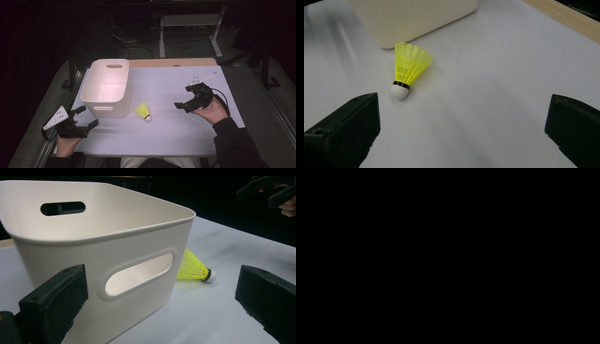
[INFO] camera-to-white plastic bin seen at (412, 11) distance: 287 mm.
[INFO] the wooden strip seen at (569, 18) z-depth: 395 mm.
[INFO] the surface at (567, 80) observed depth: 279 mm.
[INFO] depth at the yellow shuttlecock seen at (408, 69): 255 mm.
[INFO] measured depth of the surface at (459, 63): 305 mm.
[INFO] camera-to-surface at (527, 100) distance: 260 mm.
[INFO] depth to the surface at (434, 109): 255 mm.
